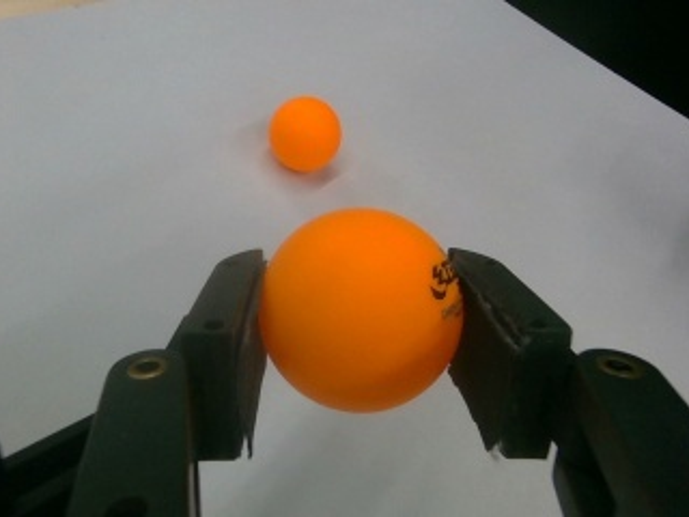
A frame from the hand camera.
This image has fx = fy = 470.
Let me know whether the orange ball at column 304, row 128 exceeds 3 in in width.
no

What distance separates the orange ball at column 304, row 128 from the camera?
9.5 in

